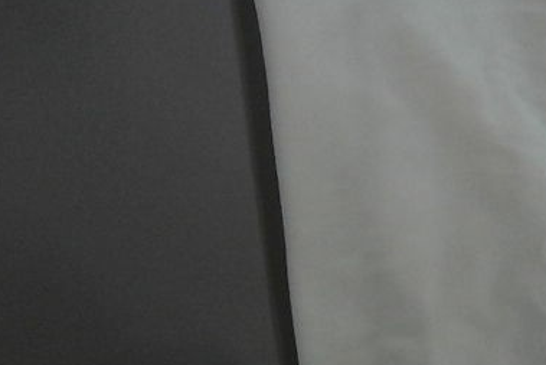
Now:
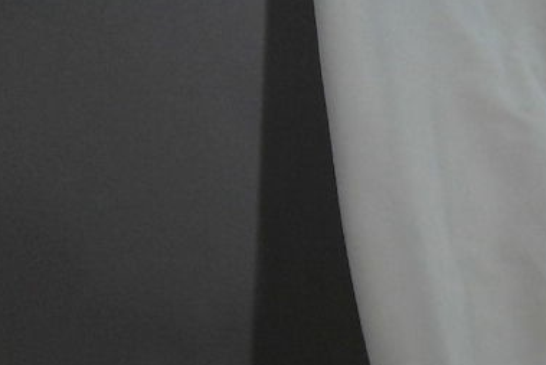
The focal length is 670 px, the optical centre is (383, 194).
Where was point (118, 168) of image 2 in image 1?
[84, 242]
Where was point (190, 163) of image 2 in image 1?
[161, 229]
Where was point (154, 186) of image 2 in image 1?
[125, 258]
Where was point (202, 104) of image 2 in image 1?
[168, 164]
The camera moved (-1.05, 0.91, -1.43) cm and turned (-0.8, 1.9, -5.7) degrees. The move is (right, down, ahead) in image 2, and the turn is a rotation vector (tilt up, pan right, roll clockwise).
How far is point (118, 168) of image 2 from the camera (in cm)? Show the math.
In image 1: (84, 242)
Lens distortion: small
Without the rotation = (84, 242) rotated by (0.8, -1.9, 5.7) degrees = (54, 202)
Shift in x = 54 - 118 = -64 px
Pixels from centre = 54 - 383 = -329 px
Depth = (focal length * move right - pixels from centre * move ahead) / shift = (670 * (-1.05) - (-329) * (-1.43)) / (-64) = (-703.5 - 470.47) / (-64) = -1173.97 / (-64) = 18.3 cm
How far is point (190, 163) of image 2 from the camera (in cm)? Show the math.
In image 1: (161, 229)
Lens distortion: small
Without the rotation = (161, 229) rotated by (0.8, -1.9, 5.7) degrees = (134, 196)
Shift in x = 134 - 190 = -56 px
Pixels from centre = 134 - 383 = -249 px
Depth = (focal length * move right - pixels from centre * move ahead) / shift = (670 * (-1.05) - (-249) * (-1.43)) / (-56) = (-703.5 - 356.07) / (-56) = -1059.57 / (-56) = 18.9 cm
